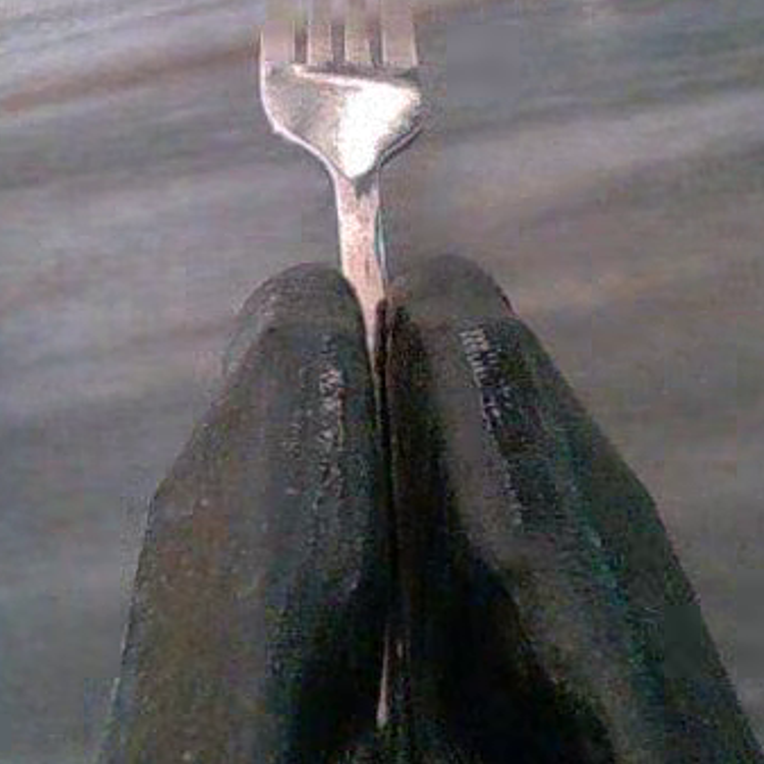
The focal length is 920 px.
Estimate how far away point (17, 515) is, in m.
0.112
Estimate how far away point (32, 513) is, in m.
0.112
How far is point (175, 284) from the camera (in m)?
0.131
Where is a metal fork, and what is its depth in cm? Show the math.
Position in the image: (350, 107)
Edge pixels: (261, 98), (417, 90)
Span in pixels = √((417 - 261)² + (98 - 90)²) = 156 px
Actual span ≈ 2.4 cm
Depth = focal length × actual span / span in pixels = 920 × 2.4 / 156 = 14.2 cm
